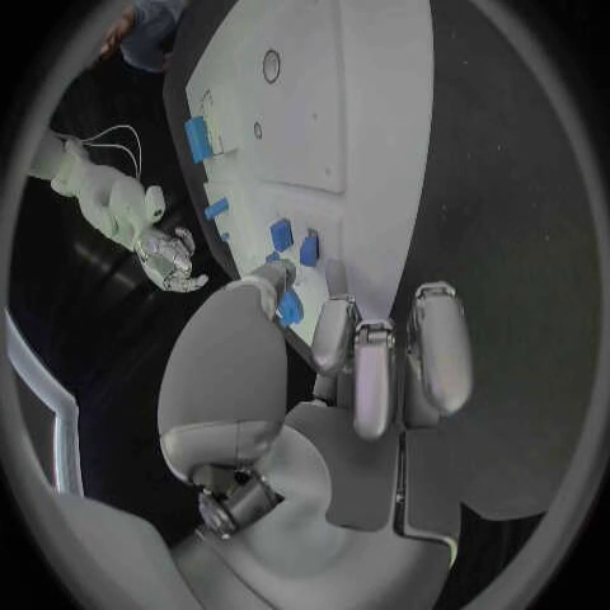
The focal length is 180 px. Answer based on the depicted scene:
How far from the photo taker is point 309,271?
0.189 meters

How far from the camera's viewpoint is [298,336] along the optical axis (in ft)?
1.128

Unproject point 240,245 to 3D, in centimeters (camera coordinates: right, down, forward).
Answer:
(-13.2, -9.4, 31.9)

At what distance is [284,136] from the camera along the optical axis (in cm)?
11.0

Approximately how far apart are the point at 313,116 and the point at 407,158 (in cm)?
6.3

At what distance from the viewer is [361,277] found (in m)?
0.139

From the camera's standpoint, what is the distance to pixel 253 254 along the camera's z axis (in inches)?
11.41

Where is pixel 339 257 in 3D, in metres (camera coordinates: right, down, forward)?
(0.027, -0.032, 0.141)

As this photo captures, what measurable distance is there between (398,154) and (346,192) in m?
0.043

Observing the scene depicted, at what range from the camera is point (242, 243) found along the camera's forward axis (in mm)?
306

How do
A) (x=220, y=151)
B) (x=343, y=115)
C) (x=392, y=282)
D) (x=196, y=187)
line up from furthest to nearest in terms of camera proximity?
1. (x=196, y=187)
2. (x=220, y=151)
3. (x=392, y=282)
4. (x=343, y=115)

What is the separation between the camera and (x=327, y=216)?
12.5 cm

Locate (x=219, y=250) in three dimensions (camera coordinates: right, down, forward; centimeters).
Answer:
(-31.8, -15.5, 56.1)

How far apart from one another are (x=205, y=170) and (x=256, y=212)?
0.708 ft

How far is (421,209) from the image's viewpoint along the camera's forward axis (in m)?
0.078

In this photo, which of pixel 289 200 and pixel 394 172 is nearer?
pixel 394 172

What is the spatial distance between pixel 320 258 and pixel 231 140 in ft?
0.529

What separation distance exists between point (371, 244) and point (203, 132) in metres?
0.289

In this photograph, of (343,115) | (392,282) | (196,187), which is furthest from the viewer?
(196,187)

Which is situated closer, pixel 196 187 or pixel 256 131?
pixel 256 131

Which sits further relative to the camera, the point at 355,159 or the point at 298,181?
the point at 298,181

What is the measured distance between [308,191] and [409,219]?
8.4 cm

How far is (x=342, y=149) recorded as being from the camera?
90mm
